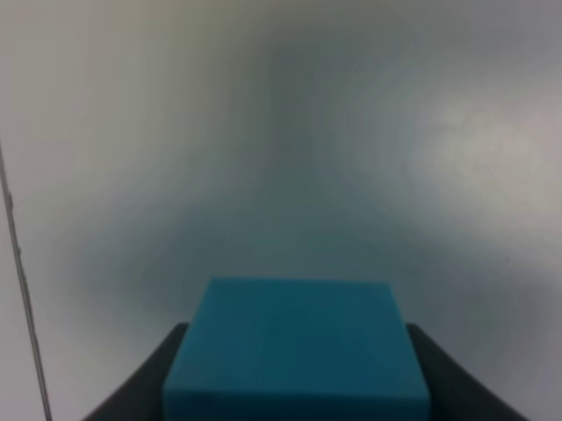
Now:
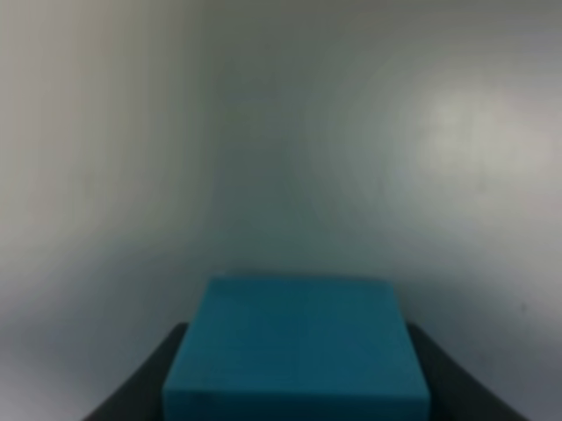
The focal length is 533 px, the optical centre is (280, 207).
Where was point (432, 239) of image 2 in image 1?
[444, 202]
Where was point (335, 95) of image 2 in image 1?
[376, 94]
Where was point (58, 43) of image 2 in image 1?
[179, 53]
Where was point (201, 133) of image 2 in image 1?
[277, 120]
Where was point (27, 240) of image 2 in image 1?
[142, 197]
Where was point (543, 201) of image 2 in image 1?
[527, 176]
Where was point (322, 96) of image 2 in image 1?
[367, 95]
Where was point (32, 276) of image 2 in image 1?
[143, 224]
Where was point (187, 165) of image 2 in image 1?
[265, 143]
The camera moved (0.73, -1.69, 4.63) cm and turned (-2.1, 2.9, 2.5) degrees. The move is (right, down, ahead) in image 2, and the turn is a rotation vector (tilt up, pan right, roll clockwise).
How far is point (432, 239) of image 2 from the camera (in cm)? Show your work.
Match in image 1: (444, 202)
Lens distortion: small
With the camera's turn undone = (444, 202) rotated by (2.1, -2.9, -2.5) degrees = (414, 176)
Parallax in y = 176 - 239 = -63 px
Pixels from centre = 176 - 207 = -31 px
Depth = (focal length * move down - pixels from centre * move ahead) / parallax = (533 * (-1.69) - (-31) * 4.63) / (-63) = (-900.77 - (-143.53)) / (-63) = -757.24 / (-63) = 12.0 cm
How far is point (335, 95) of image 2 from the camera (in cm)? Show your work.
Match in image 1: (376, 94)
Lens distortion: small
With the camera's turn undone = (376, 94) rotated by (2.1, -2.9, -2.5) degrees = (344, 71)
Parallax in y = 71 - 95 = -24 px
Pixels from centre = 71 - 207 = -136 px
Depth = (focal length * move down - pixels from centre * move ahead) / parallax = (533 * (-1.69) - (-136) * 4.63) / (-24) = (-900.77 - (-629.68)) / (-24) = -271.09 / (-24) = 11.3 cm
